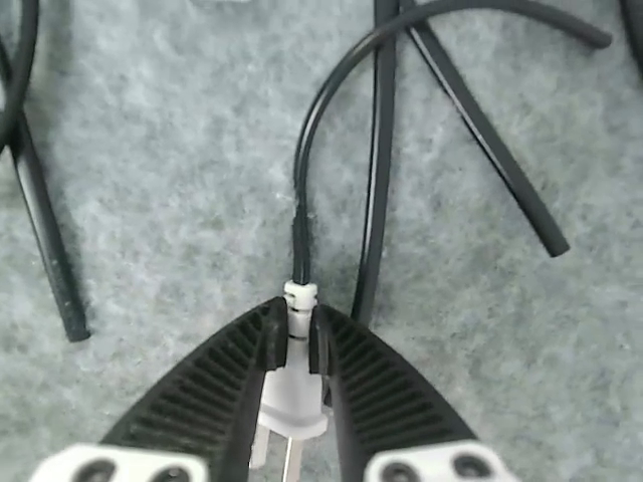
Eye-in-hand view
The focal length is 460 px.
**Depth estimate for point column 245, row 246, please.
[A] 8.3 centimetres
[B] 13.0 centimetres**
[B] 13.0 centimetres

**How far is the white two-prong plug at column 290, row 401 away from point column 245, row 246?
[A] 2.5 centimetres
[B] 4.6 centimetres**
[B] 4.6 centimetres

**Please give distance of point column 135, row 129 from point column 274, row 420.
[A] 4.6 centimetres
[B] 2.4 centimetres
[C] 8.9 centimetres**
[C] 8.9 centimetres

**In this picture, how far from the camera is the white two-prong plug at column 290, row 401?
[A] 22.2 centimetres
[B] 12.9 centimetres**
[B] 12.9 centimetres

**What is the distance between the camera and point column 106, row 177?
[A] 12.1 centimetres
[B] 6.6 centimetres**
[A] 12.1 centimetres

